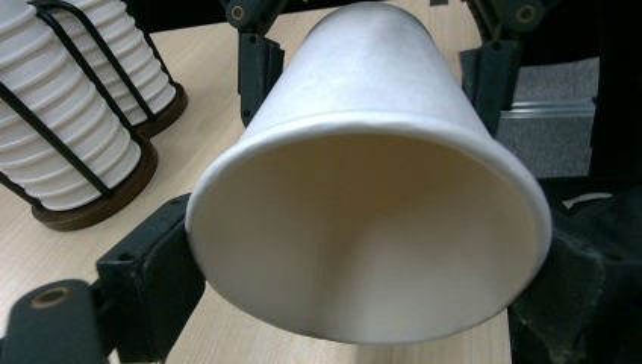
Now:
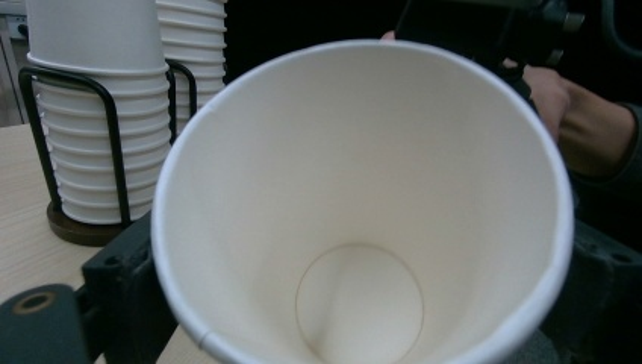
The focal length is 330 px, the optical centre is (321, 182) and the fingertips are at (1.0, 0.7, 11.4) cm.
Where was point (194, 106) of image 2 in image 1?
[104, 45]
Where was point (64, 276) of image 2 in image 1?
[78, 262]
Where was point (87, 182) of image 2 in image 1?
[41, 173]
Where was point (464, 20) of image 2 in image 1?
out of view
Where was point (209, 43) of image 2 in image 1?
out of view
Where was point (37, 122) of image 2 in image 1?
out of view
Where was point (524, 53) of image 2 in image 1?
out of view
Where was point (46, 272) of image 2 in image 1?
[62, 264]
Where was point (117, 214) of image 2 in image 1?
[93, 189]
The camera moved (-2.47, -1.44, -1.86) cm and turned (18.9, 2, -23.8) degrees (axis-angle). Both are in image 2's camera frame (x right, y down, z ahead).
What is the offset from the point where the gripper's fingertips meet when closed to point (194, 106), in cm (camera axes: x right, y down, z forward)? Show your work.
Match in image 1: (104, 45)
Lens distortion: small
With the camera's turn undone = (104, 45) rotated by (-18.9, -2, 23.8) degrees = (159, 88)
Parallax in x = 159 − 194 = -35 px
Pixels from centre = 159 − 321 = -162 px
Depth = (focal length × move right − pixels from centre × move ahead) ÷ parallax = (330 × (-2.47) − (-162) × (-1.86)) ÷ (-35) = (-815.1 − 301.32) ÷ (-35) = -1116.42 ÷ (-35) = 31.9 cm
Right of the camera = (x − centre x) × depth ÷ focal length = (194 − 321) × 31.9 ÷ 330 = -12.3 cm
Down from the camera = (y − centre y) × depth ÷ focal length = (106 − 182) × 31.9 ÷ 330 = -7.3 cm
From the fingertips = (right, down, depth) − fingertips = (-12.3, -7.3, 31.9) − (1.0, 0.7, 11.4) = (-13.3, -8.0, 20.5) cm
Would closing now pinch that exact spot? no
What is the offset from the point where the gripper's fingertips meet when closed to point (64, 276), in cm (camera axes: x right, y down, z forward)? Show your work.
Match in image 1: (78, 262)
Lens distortion: small
With the camera's turn undone = (78, 262) rotated by (-18.9, -2, 23.8) degrees = (0, 264)
Parallax in x = 0 − 64 = -64 px
Pixels from centre = 0 − 321 = -321 px
Depth = (focal length × move right − pixels from centre × move ahead) ÷ parallax = (330 × (-2.47) − (-321) × (-1.86)) ÷ (-64) = (-815.1 − 597.06) ÷ (-64) = -1412.16 ÷ (-64) = 22.1 cm
Right of the camera ≈ -17.4 cm
Down from the camera ≈ 6.4 cm
From the fingertips = (right, down, depth) − fingertips = (-17.4, 6.4, 22.1) − (1.0, 0.7, 11.4) = (-18.4, 5.7, 10.7) cm
Would closing now pinch that exact spot? no
